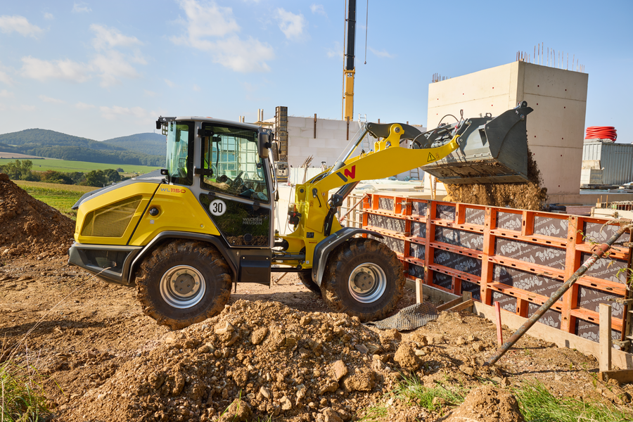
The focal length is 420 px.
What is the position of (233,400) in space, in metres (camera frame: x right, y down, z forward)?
(-0.65, 1.50, 3.29)

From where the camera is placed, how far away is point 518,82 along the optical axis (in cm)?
959

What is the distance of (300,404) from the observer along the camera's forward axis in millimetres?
3277

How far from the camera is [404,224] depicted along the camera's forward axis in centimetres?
771

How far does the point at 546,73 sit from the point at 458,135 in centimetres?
508

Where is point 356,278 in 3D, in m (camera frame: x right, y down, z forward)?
(0.59, 0.98, 6.03)

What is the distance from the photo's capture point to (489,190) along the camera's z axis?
7.38m

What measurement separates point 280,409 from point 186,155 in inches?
133

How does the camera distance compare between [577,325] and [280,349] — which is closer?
[280,349]

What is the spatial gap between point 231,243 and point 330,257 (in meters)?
1.40

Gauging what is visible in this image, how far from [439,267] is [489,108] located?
532 centimetres

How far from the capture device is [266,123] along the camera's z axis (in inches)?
1122

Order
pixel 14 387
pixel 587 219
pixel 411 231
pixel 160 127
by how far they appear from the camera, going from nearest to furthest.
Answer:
pixel 14 387, pixel 587 219, pixel 160 127, pixel 411 231

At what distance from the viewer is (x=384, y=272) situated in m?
6.01

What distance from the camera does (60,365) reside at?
4.06m

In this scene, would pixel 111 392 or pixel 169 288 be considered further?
pixel 169 288

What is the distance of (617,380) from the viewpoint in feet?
13.0

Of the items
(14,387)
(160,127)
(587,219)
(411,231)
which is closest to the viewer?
(14,387)

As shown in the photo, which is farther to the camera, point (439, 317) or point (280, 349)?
point (439, 317)

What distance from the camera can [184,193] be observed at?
17.4 feet

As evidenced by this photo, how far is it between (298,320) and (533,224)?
3.37 m

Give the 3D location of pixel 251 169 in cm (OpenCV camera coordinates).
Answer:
(-87, -55, 556)

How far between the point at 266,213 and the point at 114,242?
1.95 metres
